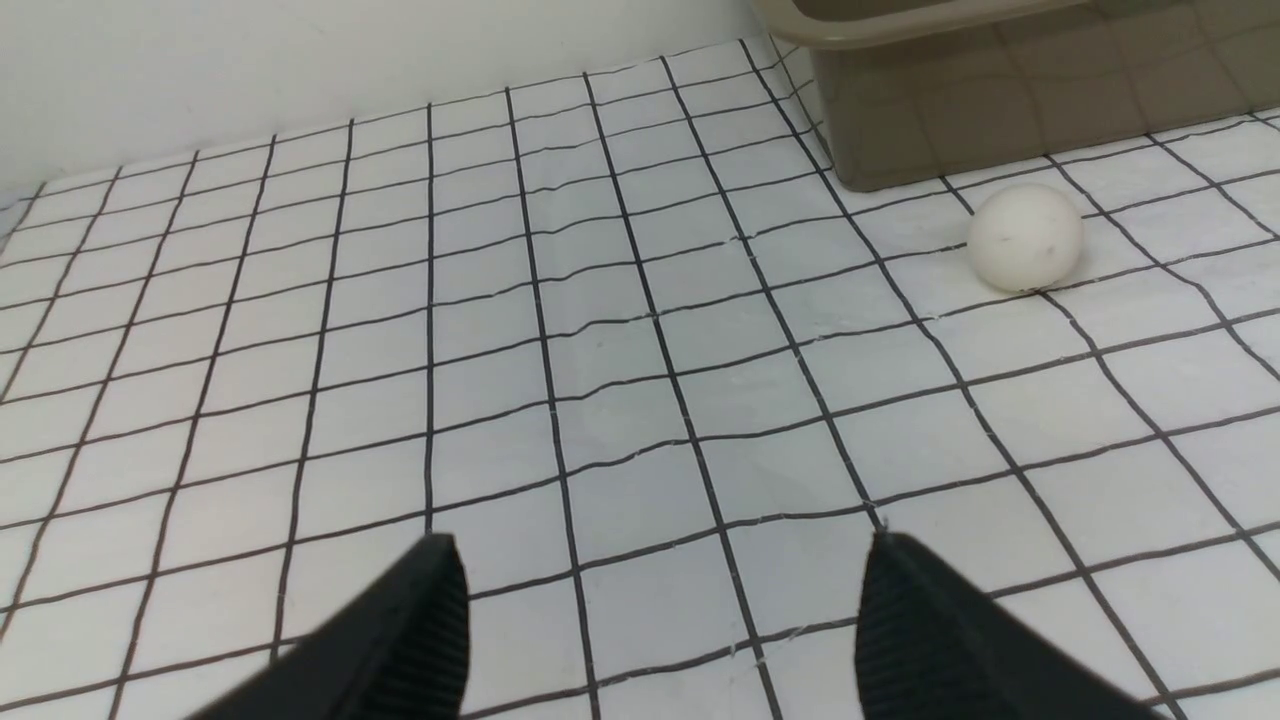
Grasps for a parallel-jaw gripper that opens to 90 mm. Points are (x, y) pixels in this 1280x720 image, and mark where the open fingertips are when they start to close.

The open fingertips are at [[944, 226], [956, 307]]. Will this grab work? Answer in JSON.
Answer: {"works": false, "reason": "slips"}

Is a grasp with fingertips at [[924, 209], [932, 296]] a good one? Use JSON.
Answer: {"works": false, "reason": "misses"}

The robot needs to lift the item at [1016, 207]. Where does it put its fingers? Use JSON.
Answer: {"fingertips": [[948, 267], [1098, 254]]}

